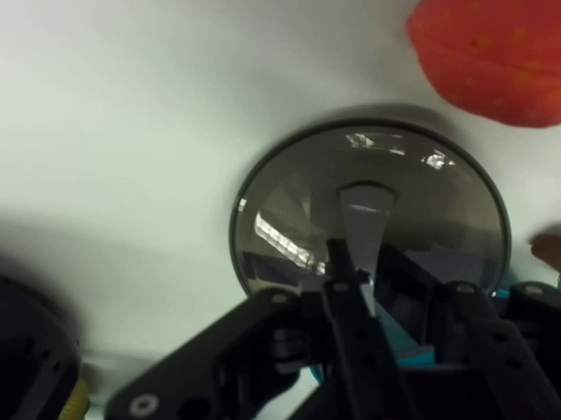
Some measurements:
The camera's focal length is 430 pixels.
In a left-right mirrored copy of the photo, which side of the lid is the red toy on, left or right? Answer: left
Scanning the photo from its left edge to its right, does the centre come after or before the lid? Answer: before
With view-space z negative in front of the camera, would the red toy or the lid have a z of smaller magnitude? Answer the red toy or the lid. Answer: the red toy
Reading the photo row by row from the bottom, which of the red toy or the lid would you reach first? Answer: the lid
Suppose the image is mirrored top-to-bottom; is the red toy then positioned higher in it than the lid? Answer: no
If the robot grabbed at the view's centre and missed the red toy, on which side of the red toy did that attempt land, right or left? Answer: left
